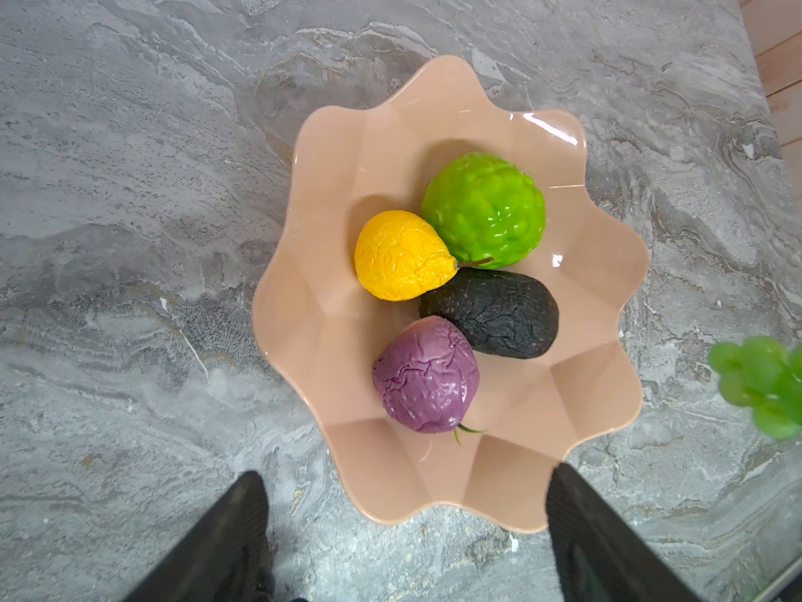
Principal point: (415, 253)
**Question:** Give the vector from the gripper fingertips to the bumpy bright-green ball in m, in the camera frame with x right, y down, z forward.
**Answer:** (0.043, -0.080, 0.120)

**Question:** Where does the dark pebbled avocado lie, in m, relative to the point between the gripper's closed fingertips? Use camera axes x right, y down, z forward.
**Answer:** (0.057, -0.029, 0.140)

